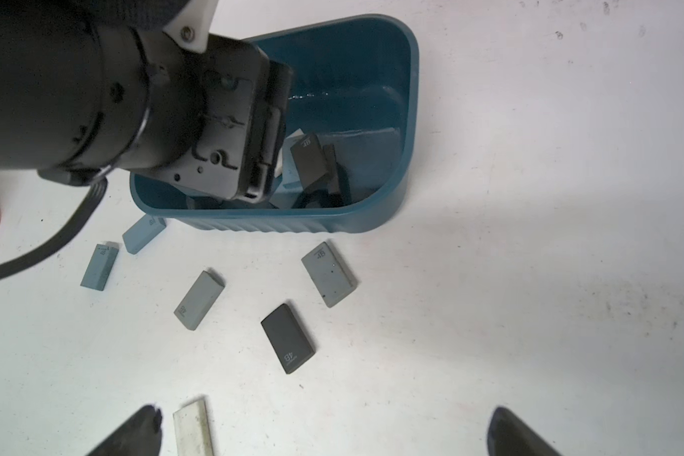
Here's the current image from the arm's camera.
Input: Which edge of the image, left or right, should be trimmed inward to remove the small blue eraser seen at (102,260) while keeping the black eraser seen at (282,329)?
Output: left
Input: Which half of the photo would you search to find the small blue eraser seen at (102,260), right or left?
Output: left
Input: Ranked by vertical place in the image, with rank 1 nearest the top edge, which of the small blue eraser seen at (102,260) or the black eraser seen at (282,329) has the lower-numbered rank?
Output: the small blue eraser
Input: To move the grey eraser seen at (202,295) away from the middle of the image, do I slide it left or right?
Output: left
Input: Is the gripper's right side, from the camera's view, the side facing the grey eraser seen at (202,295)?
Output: no
